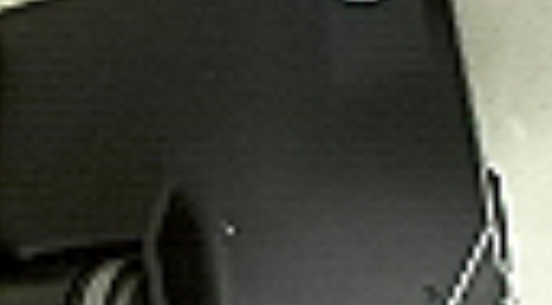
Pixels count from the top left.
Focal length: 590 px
camera to point [535, 223] distance pls
Answer:
65.1 cm.
camera to point [42, 74] distance pls
Answer:
52.9 cm.
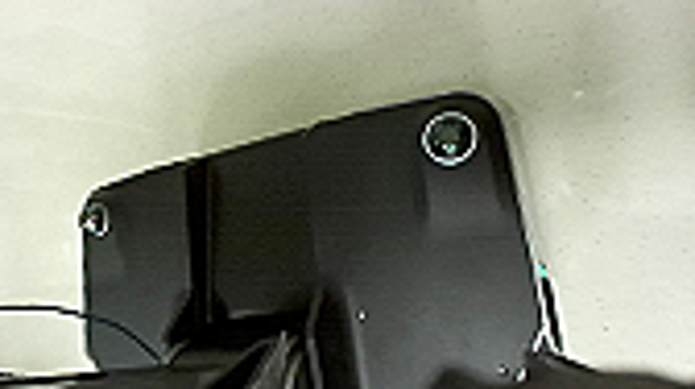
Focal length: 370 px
camera to point [167, 196] distance pls
Answer:
53.6 cm.
camera to point [117, 47] distance pls
Answer:
91.9 cm.
